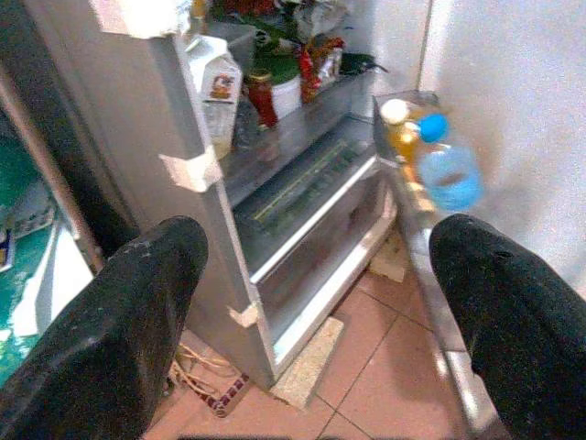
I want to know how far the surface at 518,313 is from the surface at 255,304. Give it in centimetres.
51.9 centimetres
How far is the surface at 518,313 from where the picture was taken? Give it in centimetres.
6.5 centimetres
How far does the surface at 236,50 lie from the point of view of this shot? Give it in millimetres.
580 millimetres
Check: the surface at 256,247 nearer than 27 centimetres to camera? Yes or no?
No
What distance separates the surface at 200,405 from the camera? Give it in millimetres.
788 millimetres
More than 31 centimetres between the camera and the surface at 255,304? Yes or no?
Yes
